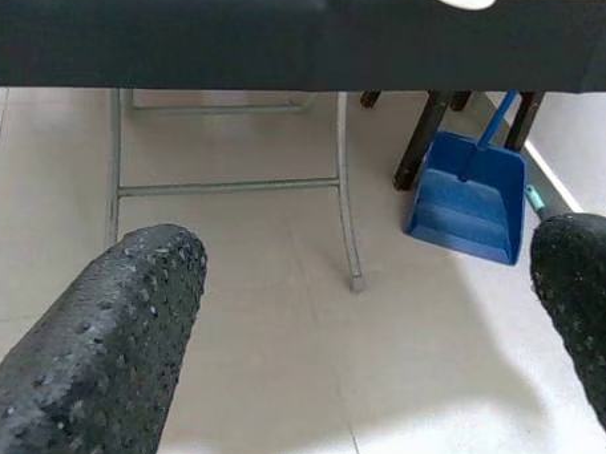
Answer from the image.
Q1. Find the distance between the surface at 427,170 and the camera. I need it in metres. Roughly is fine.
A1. It's 1.14 meters away.

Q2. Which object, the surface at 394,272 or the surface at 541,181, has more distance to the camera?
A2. The surface at 541,181 is the more distant one.

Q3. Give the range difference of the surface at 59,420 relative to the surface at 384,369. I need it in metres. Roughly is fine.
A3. -0.82 meters.

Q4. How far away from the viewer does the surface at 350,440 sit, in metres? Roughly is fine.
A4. Close to 0.81 meters.

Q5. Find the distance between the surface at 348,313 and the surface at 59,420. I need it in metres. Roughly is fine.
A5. Just about 0.88 meters.

